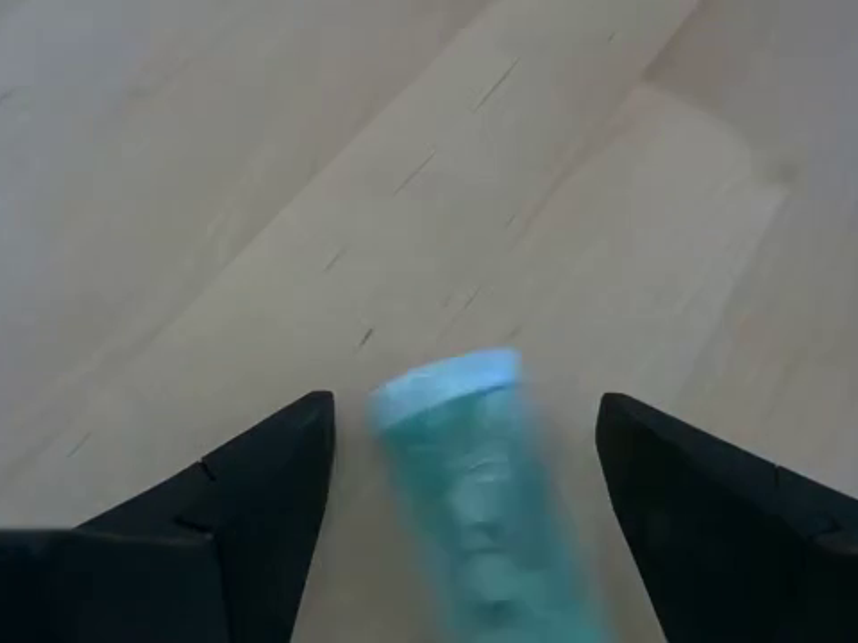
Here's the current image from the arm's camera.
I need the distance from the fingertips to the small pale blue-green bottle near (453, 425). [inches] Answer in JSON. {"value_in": 0.1}
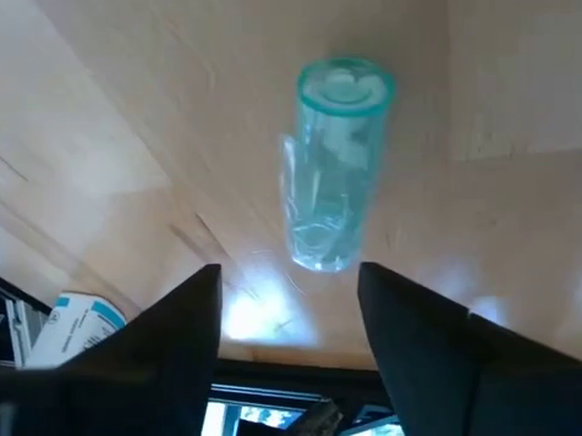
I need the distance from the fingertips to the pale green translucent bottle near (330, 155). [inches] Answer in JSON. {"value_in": 1.4}
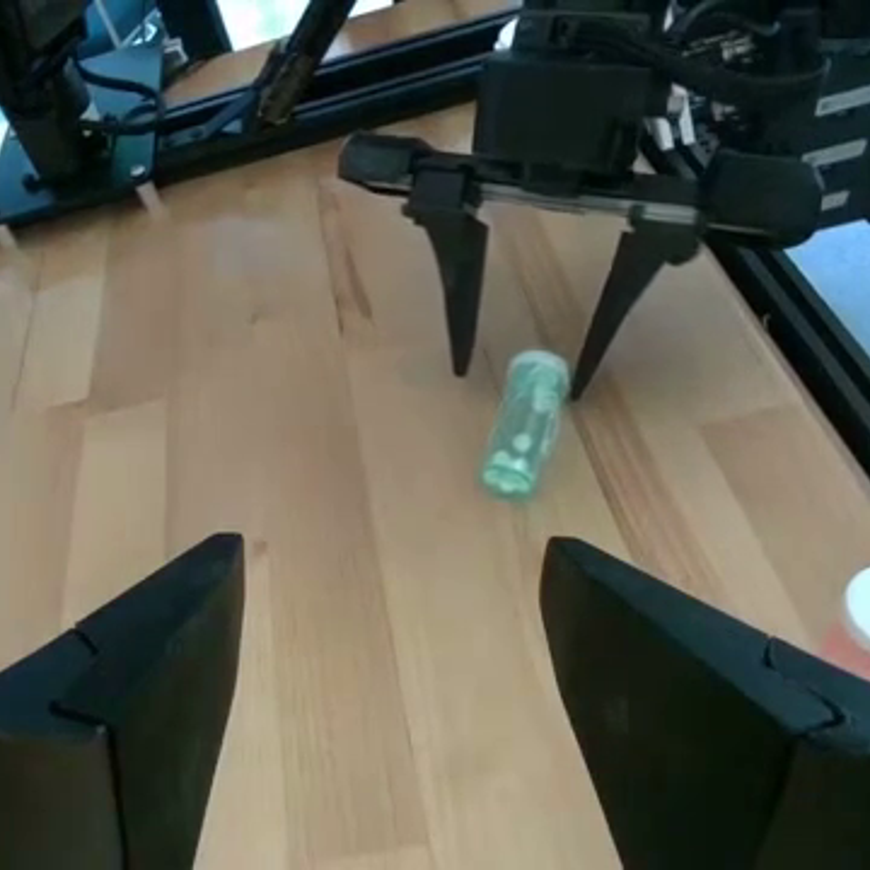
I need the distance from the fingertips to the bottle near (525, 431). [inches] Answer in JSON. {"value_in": 9.0}
